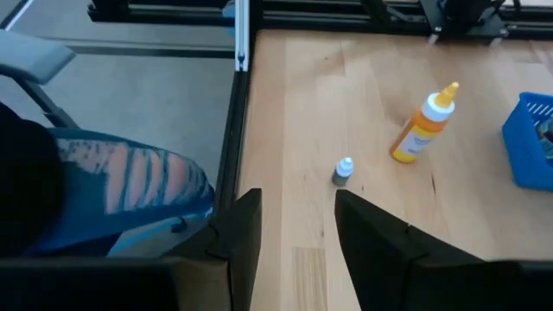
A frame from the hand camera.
If this photo were cropped to just its right half, would most of the yellow squeeze bottle near x=425, y=125 survive the crop?
Yes

If the camera turned away from the yellow squeeze bottle near x=425, y=125 by mistake, from which edge of the view would the yellow squeeze bottle near x=425, y=125 leave, right or left?
Right

